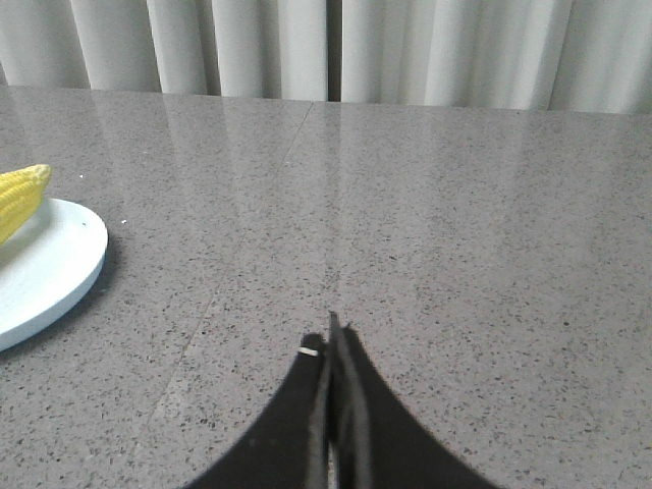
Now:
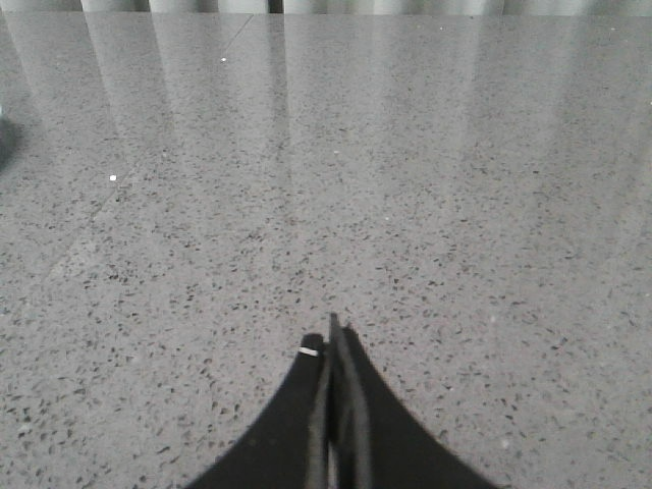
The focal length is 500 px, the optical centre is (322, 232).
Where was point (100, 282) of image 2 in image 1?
[193, 426]
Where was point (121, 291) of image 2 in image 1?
[211, 438]
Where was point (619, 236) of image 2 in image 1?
[635, 409]
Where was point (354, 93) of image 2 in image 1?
[403, 211]
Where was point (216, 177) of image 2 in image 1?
[283, 310]
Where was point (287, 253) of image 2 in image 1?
hidden
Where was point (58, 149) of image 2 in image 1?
[152, 269]
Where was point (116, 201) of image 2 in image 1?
[202, 334]
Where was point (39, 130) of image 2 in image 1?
[134, 245]
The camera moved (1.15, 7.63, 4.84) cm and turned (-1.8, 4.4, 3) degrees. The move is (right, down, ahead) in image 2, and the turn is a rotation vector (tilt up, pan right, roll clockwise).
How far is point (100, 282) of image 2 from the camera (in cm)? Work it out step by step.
In image 1: (193, 426)
Lens distortion: small
Corrected for the turn = (193, 426) rotated by (1.8, -4.4, -3) degrees = (163, 420)
Parallax in y = 420 - 282 = 138 px
Pixels from centre = 420 - 232 = 188 px
Depth = (focal length * move down - pixels from centre * move ahead) / parallax = (500 * 7.63 - 188 * 4.84) / 138 = (3815 - 909.92) / 138 = 2905.08 / 138 = 21.1 cm
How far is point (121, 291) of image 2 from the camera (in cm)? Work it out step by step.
In image 1: (211, 438)
Lens distortion: small
Corrected for the turn = (211, 438) rotated by (1.8, -4.4, -3) degrees = (182, 430)
Parallax in y = 430 - 291 = 139 px
Pixels from centre = 430 - 232 = 198 px
Depth = (focal length * move down - pixels from centre * move ahead) / parallax = (500 * 7.63 - 198 * 4.84) / 139 = (3815 - 958.32) / 139 = 2856.68 / 139 = 20.6 cm
